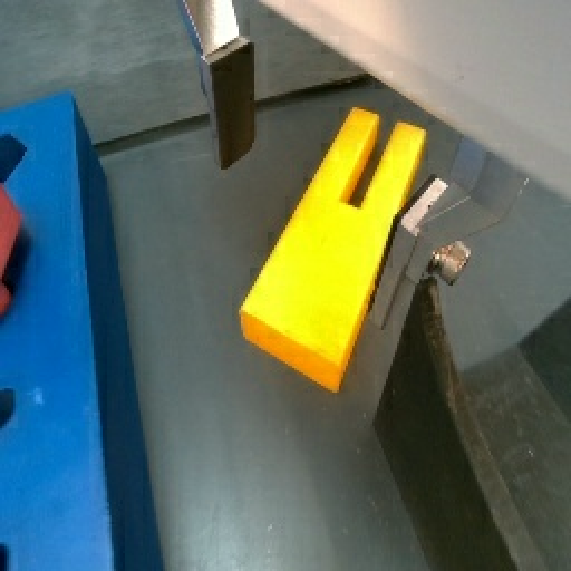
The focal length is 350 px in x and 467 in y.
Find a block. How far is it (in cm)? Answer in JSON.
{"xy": [308, 304], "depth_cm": 16.7}
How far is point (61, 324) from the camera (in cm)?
13.1
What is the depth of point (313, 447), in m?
0.155
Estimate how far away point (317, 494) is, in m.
0.146
